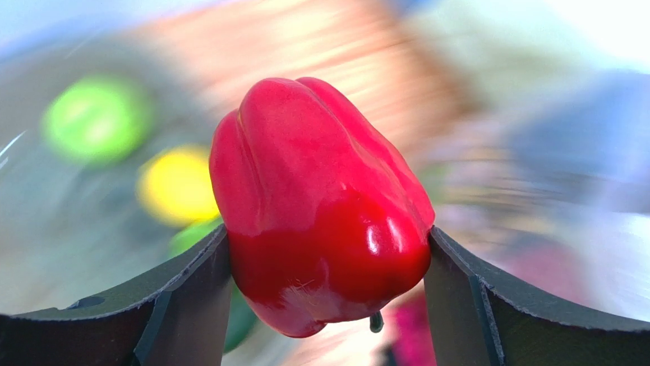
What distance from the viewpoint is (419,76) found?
0.523 m

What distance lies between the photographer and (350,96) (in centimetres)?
49.2

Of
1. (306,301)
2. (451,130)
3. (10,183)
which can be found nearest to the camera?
(306,301)

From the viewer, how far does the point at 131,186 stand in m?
0.405

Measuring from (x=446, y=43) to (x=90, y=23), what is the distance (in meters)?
0.417

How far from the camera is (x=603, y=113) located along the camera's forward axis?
0.406 meters

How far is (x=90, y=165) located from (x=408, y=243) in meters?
0.404

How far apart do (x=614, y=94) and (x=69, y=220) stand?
2.010 feet

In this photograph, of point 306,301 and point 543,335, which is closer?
point 543,335

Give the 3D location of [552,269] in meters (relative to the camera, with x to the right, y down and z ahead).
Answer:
(0.304, 0.116, 0.473)

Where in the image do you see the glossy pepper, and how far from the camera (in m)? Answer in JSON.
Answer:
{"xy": [319, 195], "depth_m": 0.110}

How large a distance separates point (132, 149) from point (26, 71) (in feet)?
0.445

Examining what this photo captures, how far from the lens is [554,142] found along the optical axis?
0.438m

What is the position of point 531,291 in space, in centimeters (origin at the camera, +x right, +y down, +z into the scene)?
(4.9, 2.5, 8.4)

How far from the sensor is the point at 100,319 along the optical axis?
5.8cm

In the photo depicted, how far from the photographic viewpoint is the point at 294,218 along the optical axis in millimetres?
111

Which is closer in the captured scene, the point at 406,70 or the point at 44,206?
the point at 44,206

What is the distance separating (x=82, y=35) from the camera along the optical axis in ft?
1.369
